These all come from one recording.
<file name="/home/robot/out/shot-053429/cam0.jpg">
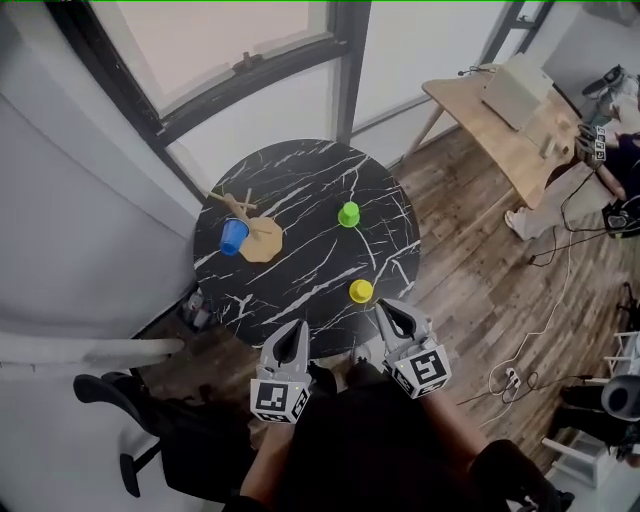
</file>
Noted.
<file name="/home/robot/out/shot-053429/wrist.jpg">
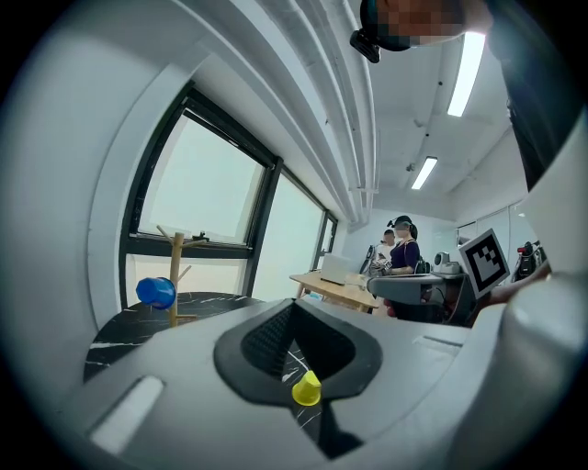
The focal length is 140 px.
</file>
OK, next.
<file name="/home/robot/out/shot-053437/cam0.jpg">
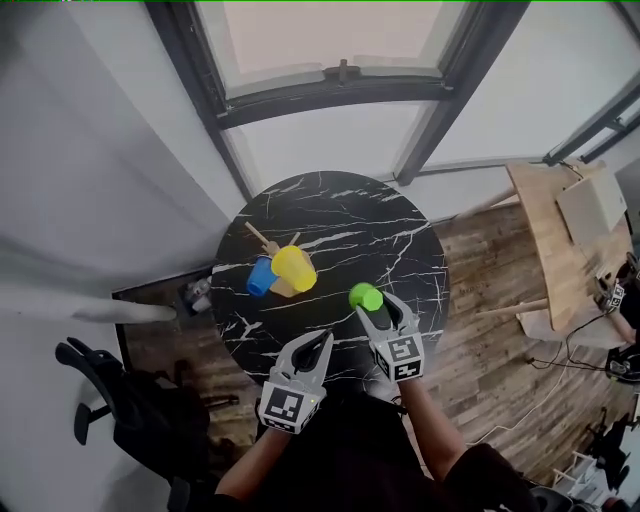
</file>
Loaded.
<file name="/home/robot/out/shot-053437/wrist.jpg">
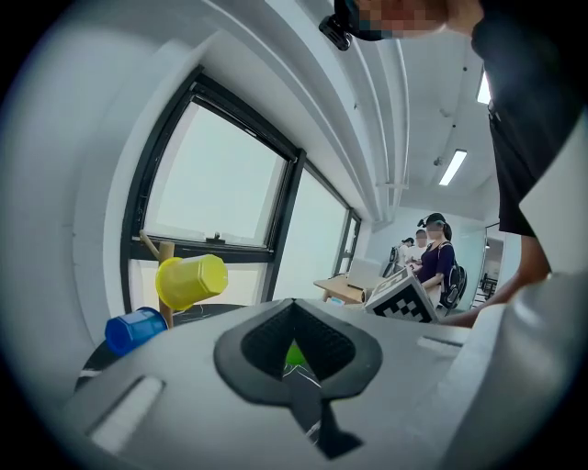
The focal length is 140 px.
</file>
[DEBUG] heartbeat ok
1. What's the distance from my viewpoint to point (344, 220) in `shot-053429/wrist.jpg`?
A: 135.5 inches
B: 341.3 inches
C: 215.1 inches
A
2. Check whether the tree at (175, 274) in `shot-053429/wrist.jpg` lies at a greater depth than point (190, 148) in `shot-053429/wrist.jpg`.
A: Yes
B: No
B
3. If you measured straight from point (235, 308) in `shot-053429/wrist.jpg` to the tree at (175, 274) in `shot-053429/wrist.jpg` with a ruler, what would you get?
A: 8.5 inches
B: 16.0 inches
B
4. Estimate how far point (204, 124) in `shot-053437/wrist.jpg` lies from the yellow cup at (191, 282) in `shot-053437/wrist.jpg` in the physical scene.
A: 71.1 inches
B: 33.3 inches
B
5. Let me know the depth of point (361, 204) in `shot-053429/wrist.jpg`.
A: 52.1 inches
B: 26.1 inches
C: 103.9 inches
C
